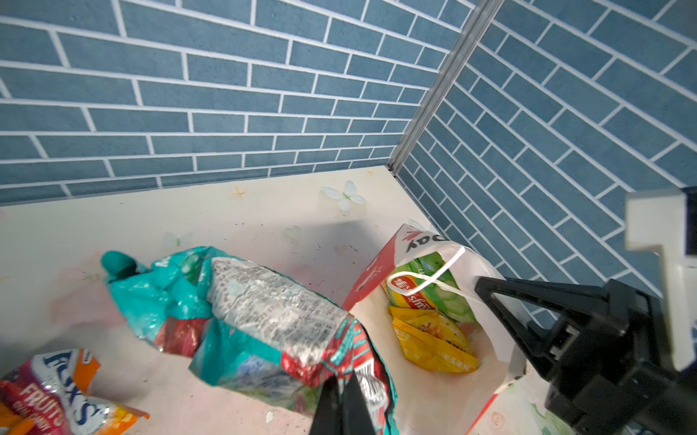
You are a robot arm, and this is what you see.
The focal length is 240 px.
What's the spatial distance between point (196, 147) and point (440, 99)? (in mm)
roughly 597 mm
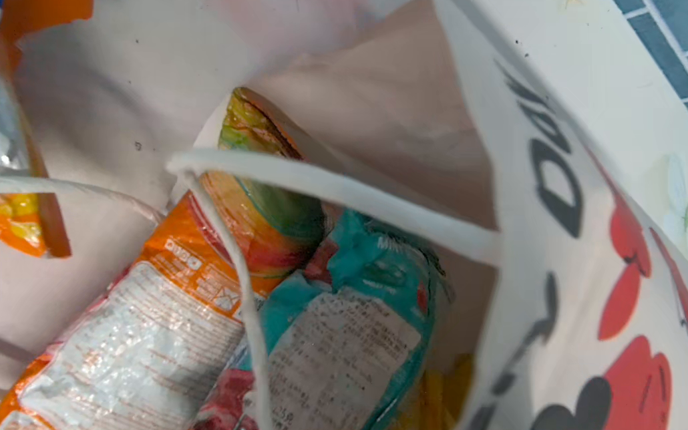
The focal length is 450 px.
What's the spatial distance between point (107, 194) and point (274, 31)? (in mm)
roughly 107 mm
